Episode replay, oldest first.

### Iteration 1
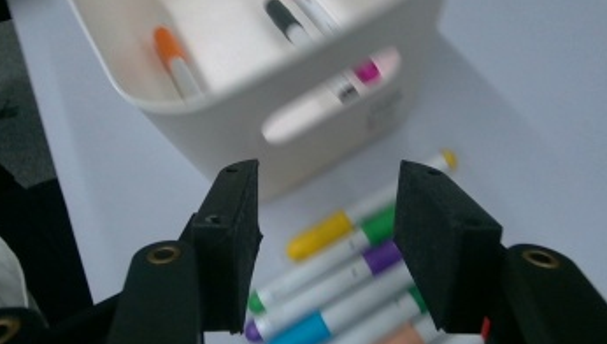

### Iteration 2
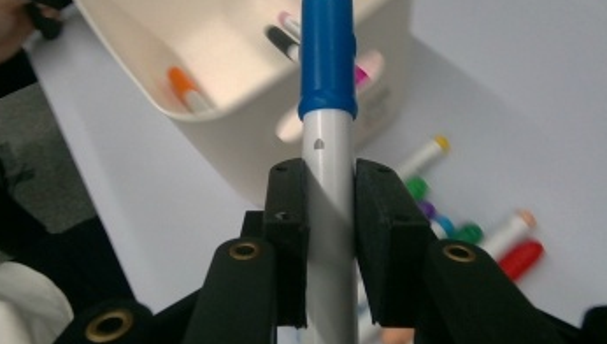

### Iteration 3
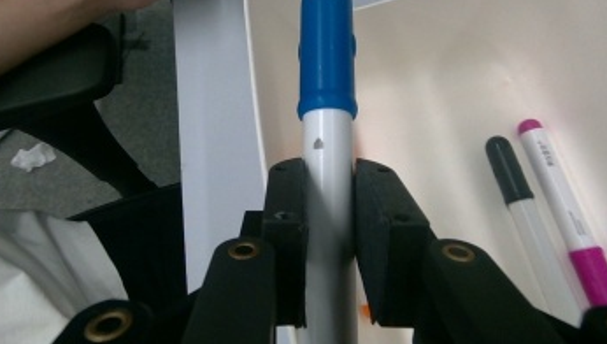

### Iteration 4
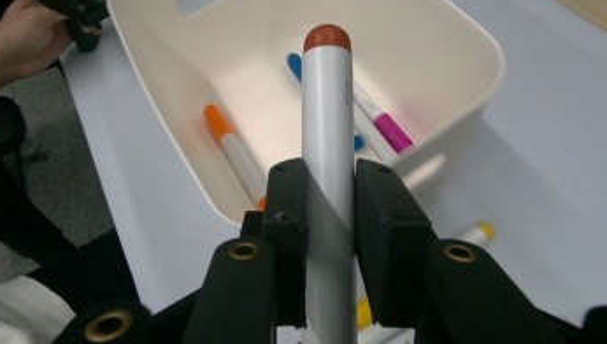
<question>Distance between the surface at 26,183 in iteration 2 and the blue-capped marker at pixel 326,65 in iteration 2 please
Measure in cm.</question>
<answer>Approximately 153.5 cm.</answer>
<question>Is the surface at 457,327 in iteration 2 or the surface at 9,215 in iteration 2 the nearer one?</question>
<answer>The surface at 457,327 in iteration 2.</answer>
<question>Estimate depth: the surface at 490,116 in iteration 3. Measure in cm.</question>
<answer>I'd say 27.8 cm.</answer>
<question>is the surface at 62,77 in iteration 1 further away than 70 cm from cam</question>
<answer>No.</answer>
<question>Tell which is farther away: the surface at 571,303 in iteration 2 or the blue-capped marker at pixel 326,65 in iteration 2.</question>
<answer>The farther one is the surface at 571,303 in iteration 2.</answer>
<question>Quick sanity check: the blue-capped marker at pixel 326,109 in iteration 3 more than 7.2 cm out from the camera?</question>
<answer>Yes.</answer>
